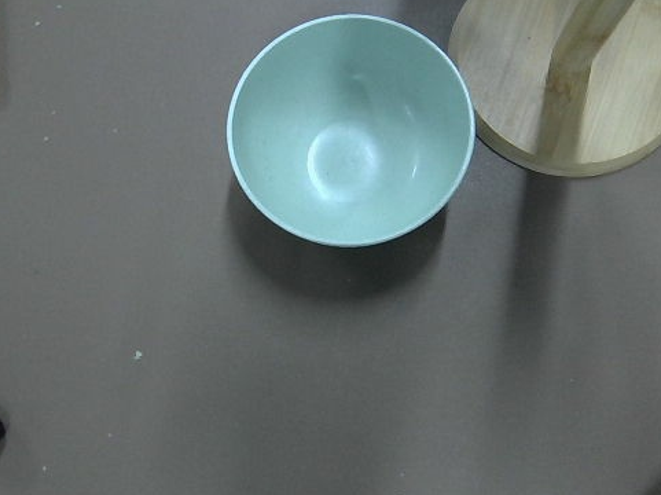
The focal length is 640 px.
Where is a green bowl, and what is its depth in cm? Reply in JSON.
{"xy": [352, 132], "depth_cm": 39.1}
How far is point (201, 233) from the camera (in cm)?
39.5
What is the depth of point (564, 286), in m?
0.373
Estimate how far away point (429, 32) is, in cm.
41.2
